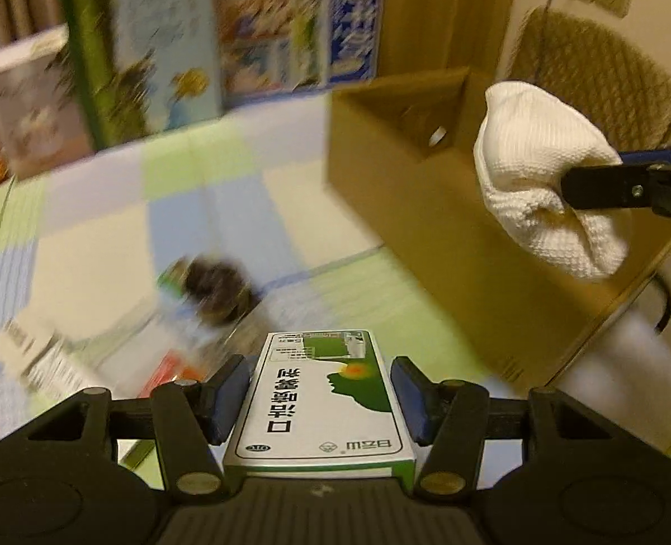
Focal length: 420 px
The depth of pixel <590, 397> is 32.7 centimetres.
In the depth comparison of pixel <435, 98> and pixel <499, 323>, the closer one is pixel <499, 323>.
Between pixel <352, 323> and pixel <610, 174>, the lens is nearest to pixel <610, 174>.
The 3D distance between pixel <435, 98> and pixel <499, 323> comes to 30.9 centimetres.
Pixel <281, 119> sits 61.0 centimetres from the camera.
